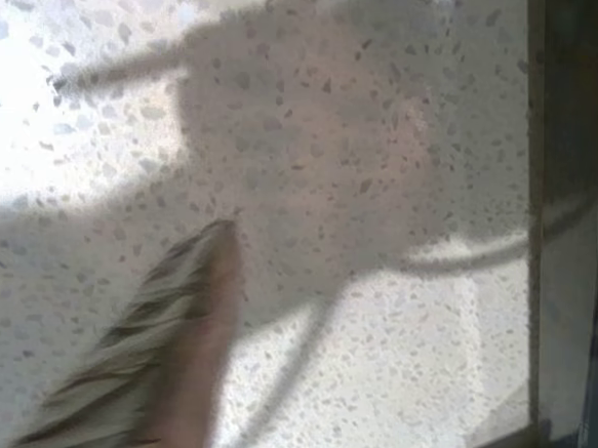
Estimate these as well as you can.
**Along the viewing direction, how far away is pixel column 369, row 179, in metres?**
around 0.194 metres

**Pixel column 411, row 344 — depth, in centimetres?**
around 23.9 centimetres

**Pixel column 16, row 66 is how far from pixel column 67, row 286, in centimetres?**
around 6.2 centimetres

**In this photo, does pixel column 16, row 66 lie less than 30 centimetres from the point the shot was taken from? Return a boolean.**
true

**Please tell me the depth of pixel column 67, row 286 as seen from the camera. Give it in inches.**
around 7.6 inches

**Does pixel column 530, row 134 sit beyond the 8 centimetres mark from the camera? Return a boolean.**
true

